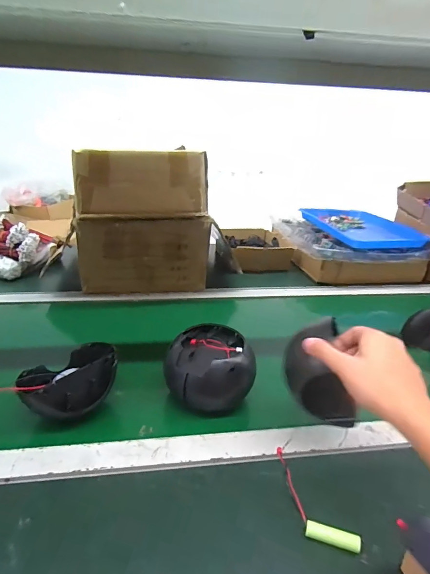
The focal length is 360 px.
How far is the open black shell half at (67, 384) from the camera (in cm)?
49.3
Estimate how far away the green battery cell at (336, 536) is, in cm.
35.2
